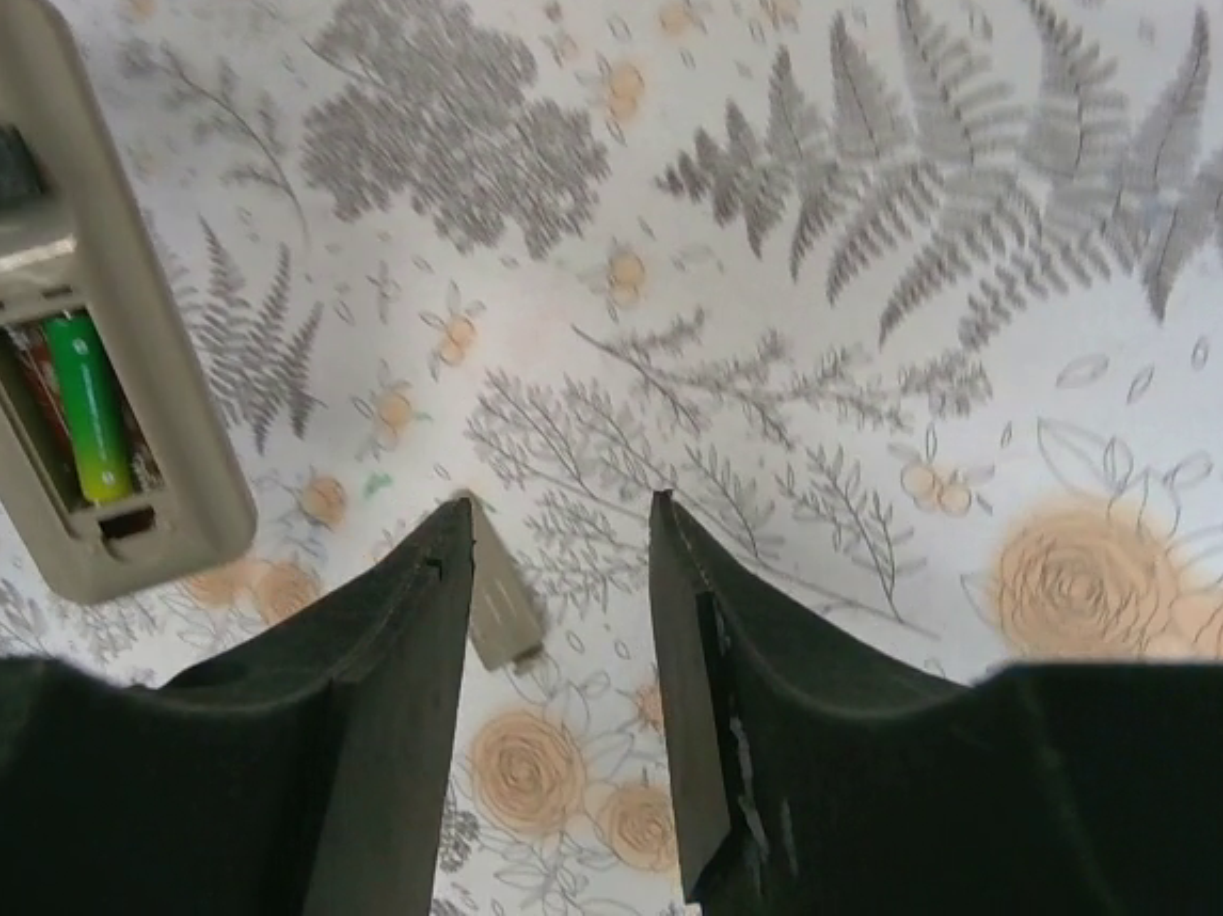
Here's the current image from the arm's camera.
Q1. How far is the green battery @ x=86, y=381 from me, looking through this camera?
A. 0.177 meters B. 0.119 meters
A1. A

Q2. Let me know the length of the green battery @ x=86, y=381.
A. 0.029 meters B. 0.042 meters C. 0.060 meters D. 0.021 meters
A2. B

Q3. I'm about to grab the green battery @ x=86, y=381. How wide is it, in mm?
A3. 11 millimeters.

